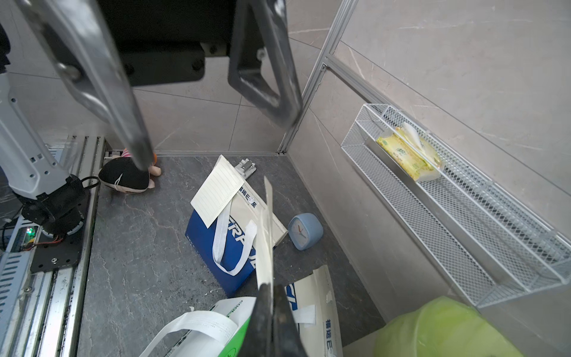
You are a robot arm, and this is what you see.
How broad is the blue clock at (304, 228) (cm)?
10.4cm
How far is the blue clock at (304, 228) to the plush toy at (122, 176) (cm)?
50.9cm
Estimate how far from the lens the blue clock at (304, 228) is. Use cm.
60.3cm
